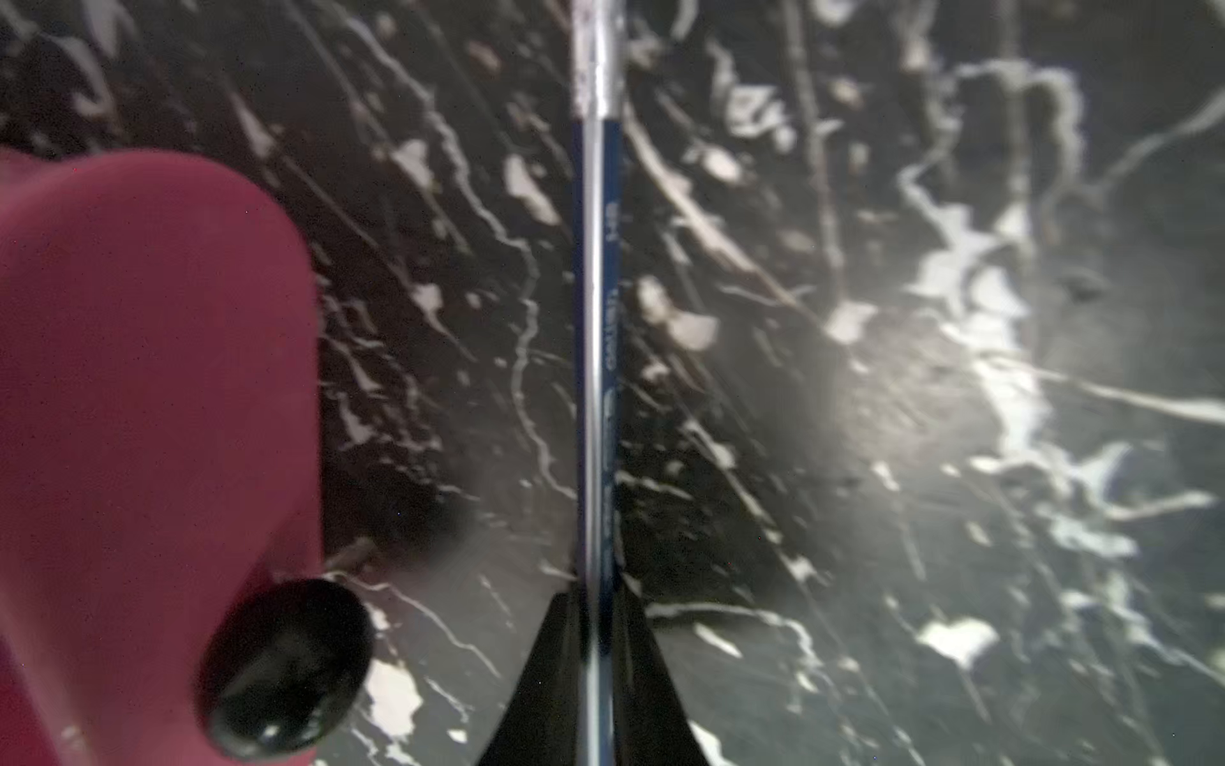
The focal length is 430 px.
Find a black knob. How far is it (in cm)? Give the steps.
Pixel: (287, 658)
Endpoints: (214, 636), (351, 705)
Size in the image = sqrt((351 - 214)^2 + (705 - 636)^2) = 153 px
Real size: about 2.8 cm
Distance from the camera = focal length * real size / size in the image = 430 * 2.8 / 153 = 7.9 cm
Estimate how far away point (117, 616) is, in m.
0.06
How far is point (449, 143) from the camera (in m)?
0.06
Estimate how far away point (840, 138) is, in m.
0.05
